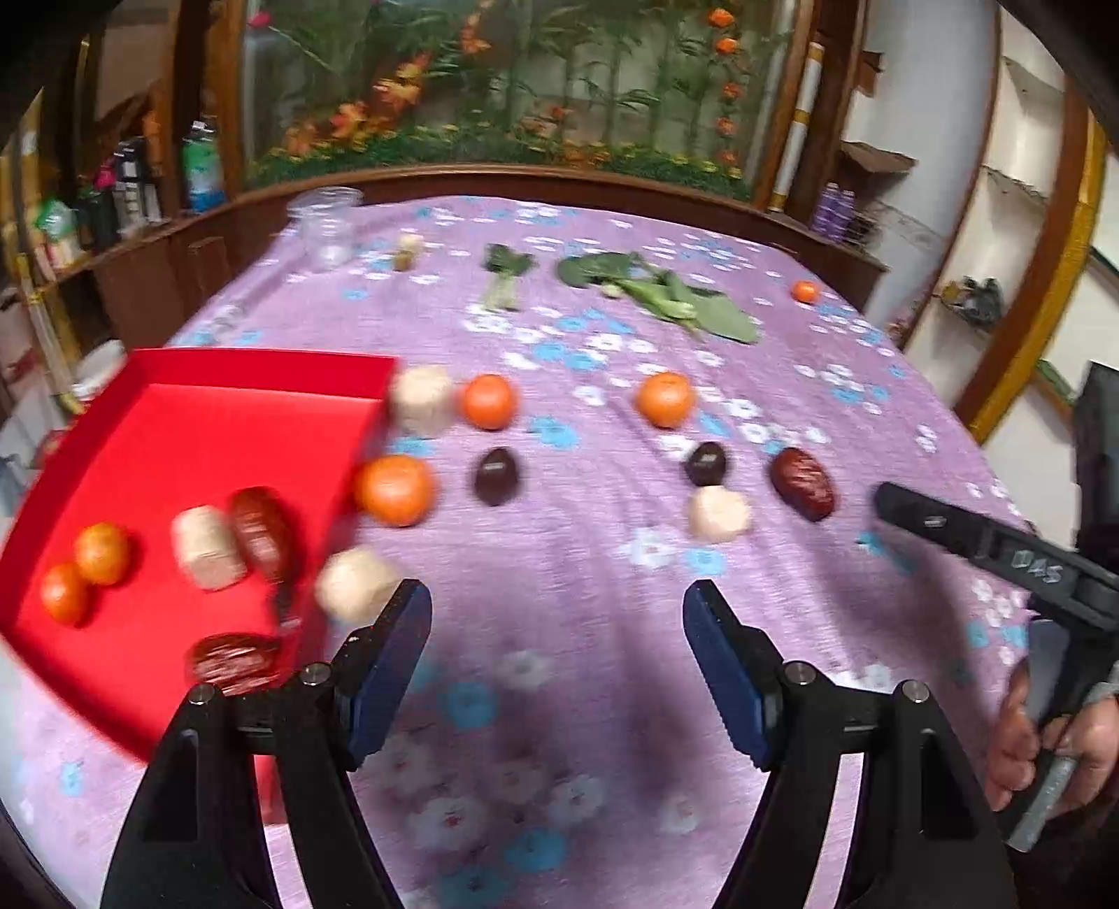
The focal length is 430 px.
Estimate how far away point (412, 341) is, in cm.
30.0
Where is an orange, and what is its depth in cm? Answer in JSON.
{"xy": [666, 396], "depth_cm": 25.0}
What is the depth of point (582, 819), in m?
0.116
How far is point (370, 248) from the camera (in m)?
0.435
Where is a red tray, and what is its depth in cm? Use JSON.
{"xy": [192, 446], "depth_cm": 19.4}
